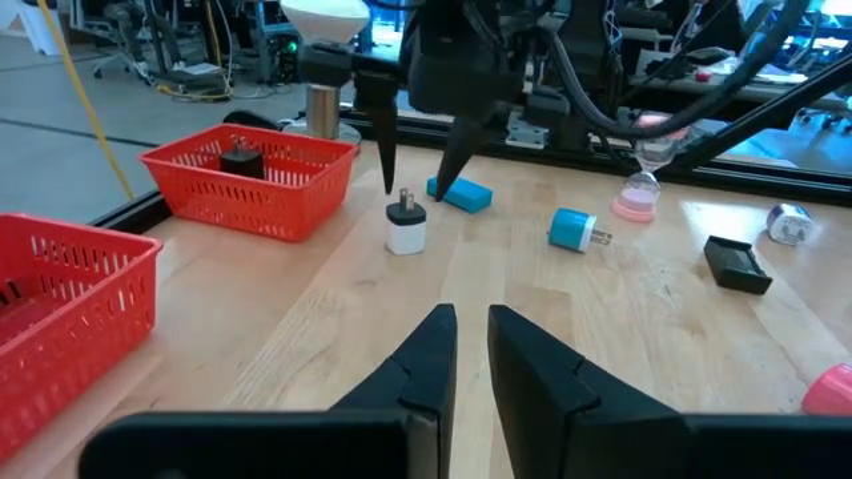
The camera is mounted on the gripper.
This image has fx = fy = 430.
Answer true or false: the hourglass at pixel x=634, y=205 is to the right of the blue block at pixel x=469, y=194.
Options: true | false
true
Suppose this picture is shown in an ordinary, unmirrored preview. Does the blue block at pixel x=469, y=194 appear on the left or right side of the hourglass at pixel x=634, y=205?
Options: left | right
left
